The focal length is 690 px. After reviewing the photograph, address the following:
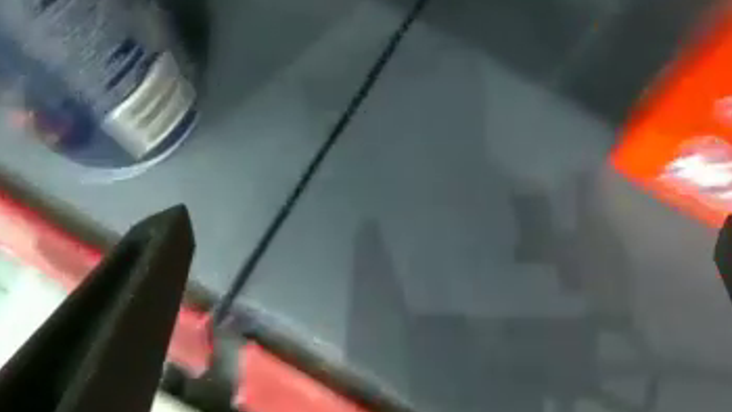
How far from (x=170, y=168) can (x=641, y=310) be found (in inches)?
6.84

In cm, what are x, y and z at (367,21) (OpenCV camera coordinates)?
(0.1, -7.0, 26.8)

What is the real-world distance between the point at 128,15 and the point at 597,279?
0.562 ft

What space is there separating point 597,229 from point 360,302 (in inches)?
3.47

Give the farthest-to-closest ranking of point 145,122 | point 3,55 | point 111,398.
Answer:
point 145,122 → point 3,55 → point 111,398

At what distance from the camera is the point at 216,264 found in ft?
0.80

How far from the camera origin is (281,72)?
0.26m

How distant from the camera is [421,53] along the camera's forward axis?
0.868ft

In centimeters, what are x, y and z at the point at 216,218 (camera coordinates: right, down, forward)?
(-5.2, 0.5, 24.8)

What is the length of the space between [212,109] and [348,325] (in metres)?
0.09

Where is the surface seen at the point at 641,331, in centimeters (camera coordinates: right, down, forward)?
(9.6, 4.3, 23.2)

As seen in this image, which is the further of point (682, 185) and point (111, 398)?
point (682, 185)

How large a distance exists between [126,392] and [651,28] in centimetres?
23.9

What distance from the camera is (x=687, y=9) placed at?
0.27 meters

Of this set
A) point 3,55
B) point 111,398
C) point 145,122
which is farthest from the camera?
point 145,122

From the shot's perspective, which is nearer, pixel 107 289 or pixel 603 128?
pixel 107 289

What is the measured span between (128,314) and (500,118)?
185 mm

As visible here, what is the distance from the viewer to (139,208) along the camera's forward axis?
24.9 cm

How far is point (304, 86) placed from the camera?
0.858ft

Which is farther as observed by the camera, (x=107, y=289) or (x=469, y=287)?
(x=469, y=287)

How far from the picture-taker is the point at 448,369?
0.755 feet

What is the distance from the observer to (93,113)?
0.22m

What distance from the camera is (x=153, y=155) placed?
252 millimetres
